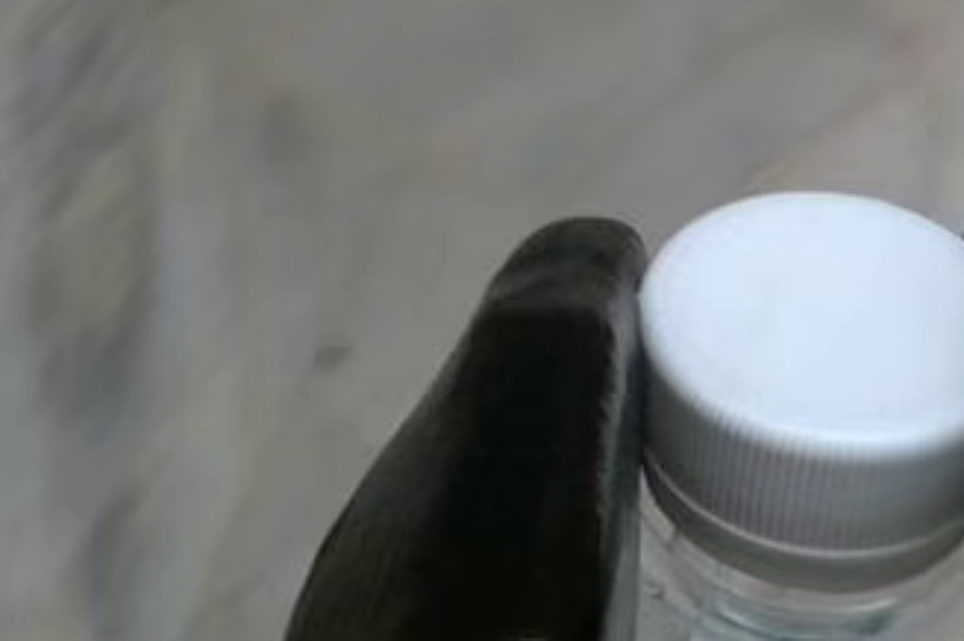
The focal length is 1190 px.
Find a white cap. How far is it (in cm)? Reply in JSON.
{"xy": [830, 336], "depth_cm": 8.3}
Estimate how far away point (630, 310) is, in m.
0.081
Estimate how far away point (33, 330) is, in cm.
71.8
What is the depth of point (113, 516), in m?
0.678
